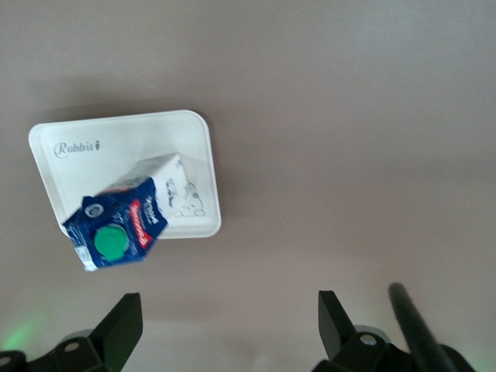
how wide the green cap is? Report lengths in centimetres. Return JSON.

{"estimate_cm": 3}

